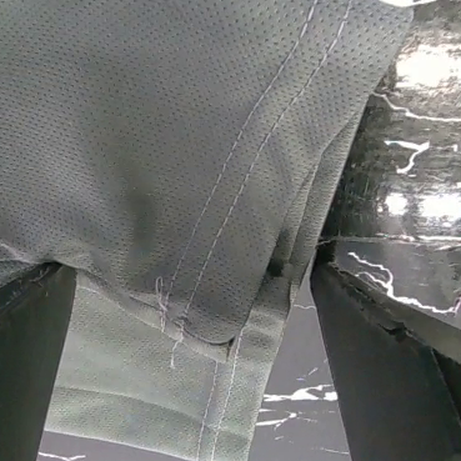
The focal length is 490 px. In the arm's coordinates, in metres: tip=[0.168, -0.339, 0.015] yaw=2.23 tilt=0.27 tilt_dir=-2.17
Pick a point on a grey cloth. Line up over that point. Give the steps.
Grey cloth: pixel (125, 106)
Spot straight below the gripper: (194, 275)
Offset right in the picture ≈ -0.016 m
Offset up in the picture ≈ 0.056 m
Picture right, in the arm's axes = (cos(yaw), sin(yaw)) = (cos(2.23), sin(2.23)) = (-0.612, 0.790)
Picture up, in the arm's axes = (-sin(yaw), cos(yaw)) = (-0.790, -0.612)
Move = offset right × picture right + offset up × picture up = -0.016 × (-0.612, 0.790) + 0.056 × (-0.790, -0.612) = (-0.034, -0.047) m
Goal = tip + move = (0.168, -0.339) + (-0.034, -0.047) = (0.134, -0.386) m
Distance to move = √((-0.034)² + (-0.047)²) = 0.058 m
Lined up to begin with (within 0.02 m)? 0.058 ≥ 0.02, so no
